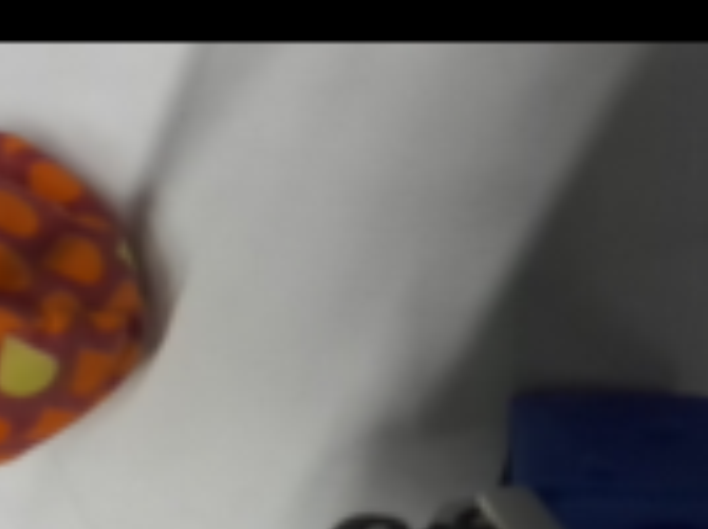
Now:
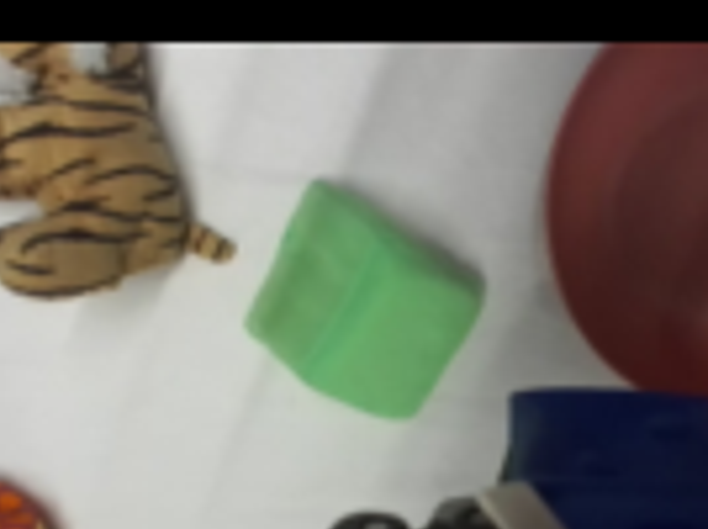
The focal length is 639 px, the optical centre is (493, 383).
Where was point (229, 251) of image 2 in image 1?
out of view
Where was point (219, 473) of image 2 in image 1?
[515, 179]
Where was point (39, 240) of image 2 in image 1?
out of view
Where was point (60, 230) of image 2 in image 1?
out of view
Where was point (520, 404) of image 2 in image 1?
on the gripper
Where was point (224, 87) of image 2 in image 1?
out of view
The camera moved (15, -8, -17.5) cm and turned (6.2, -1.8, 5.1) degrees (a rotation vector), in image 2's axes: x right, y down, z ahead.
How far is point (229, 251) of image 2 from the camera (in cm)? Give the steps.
Same point in image 1: out of view, so can't triangulate
Estimated depth ~ 30.7 cm
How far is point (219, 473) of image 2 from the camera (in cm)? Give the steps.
Same point in image 1: (515, 179)
Lens distortion: small
Corrected for the turn = (515, 179) rotated by (-6.2, 1.8, -5.1) degrees = (519, 251)
Shift in x = 519 - 219 = 300 px
Pixels from centre = 519 - 493 = 26 px
Depth = (focal length * move right - pixels from centre * move ahead) / shift = (639 * 15 - 26 * (-17.5)) / 300 = (9585 - (-455)) / 300 = 10040 / 300 = 33.5 cm
